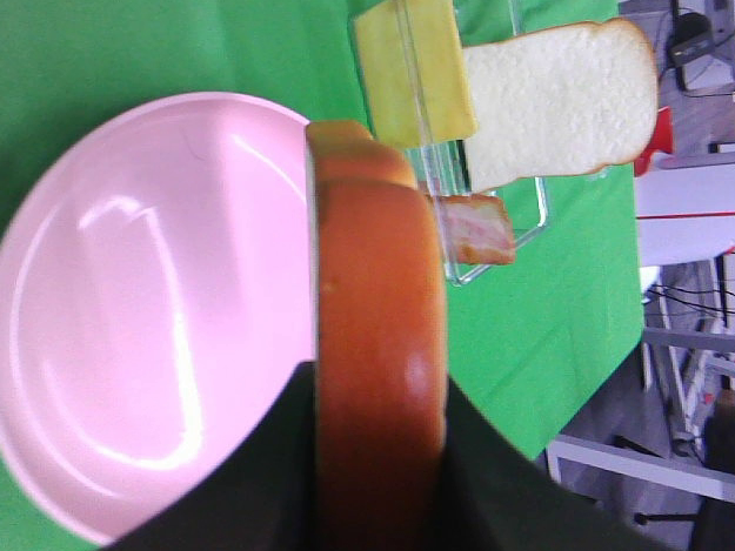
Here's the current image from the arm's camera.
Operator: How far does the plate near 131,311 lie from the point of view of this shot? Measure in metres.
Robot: 0.26 metres
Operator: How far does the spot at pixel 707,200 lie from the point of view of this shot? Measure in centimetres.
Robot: 160 centimetres
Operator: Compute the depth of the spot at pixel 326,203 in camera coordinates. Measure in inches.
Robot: 3 inches
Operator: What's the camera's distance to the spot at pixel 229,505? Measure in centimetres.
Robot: 7 centimetres
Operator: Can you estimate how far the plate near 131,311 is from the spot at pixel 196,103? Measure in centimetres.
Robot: 10 centimetres
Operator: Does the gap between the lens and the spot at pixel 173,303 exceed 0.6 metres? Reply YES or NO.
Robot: NO
